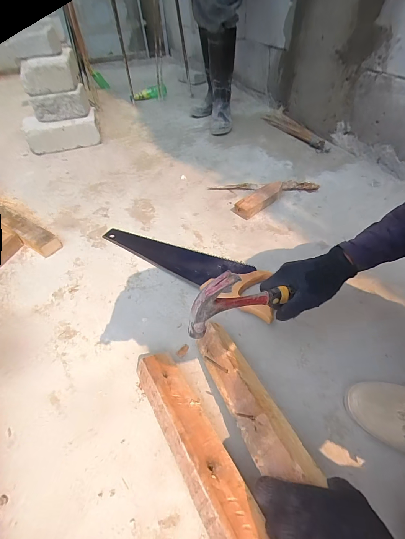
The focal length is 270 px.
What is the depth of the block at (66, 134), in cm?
121.4
